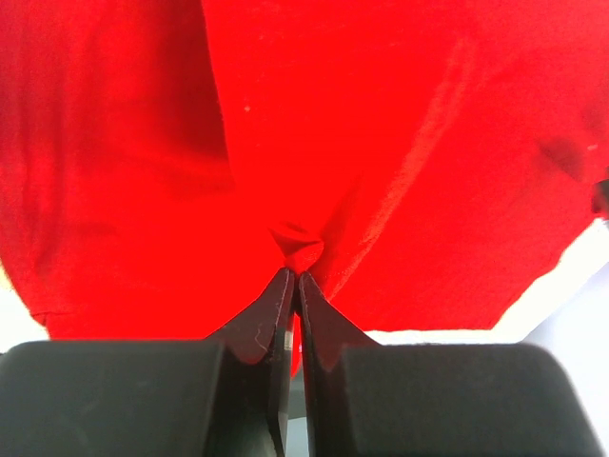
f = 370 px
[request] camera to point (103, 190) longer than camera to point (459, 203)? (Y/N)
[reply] N
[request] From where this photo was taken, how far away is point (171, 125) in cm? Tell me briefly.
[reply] 16.7 cm, roughly.
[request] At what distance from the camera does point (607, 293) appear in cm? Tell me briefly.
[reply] 66.1 cm from the camera.
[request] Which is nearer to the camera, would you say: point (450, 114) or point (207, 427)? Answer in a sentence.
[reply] The closer one is point (207, 427).
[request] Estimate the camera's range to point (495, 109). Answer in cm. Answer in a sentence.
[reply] The depth is 25.5 cm.
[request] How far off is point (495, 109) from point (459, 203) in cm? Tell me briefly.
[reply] About 8.3 cm.
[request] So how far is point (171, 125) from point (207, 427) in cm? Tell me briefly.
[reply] Estimated: 15.9 cm.
